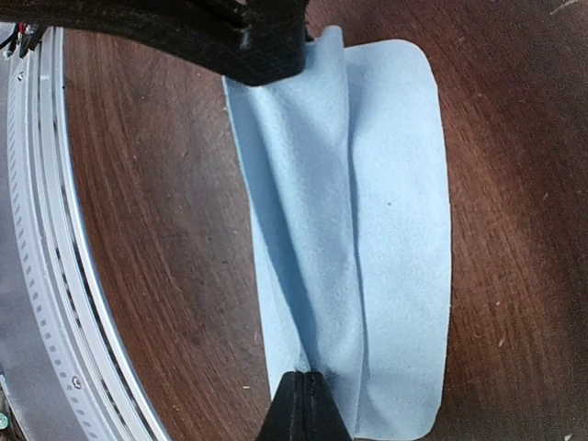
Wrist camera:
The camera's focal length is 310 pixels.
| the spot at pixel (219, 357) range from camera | 4.5 inches. |
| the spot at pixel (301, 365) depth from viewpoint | 3.6 inches. |
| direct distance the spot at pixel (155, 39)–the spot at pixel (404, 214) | 3.0 inches. |
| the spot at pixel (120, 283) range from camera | 5.4 inches. |
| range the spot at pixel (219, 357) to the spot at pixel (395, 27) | 5.4 inches. |
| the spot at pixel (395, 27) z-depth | 3.3 inches. |
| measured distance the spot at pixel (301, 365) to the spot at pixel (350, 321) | 0.8 inches. |
